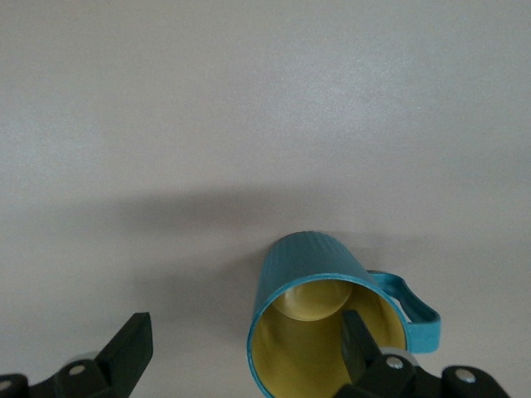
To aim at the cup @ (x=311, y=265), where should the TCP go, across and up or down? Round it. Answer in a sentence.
Correction is 3 centimetres right and 2 centimetres up.
